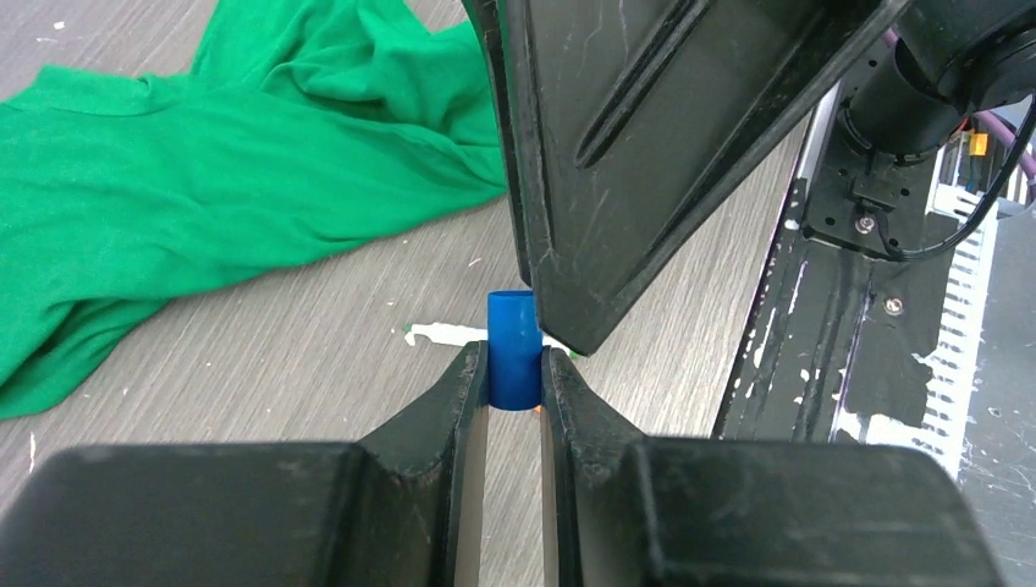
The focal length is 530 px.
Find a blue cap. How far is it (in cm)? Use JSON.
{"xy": [516, 336], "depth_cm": 13.7}
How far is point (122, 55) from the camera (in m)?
0.43
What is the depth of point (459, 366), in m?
0.12
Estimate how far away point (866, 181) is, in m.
0.35
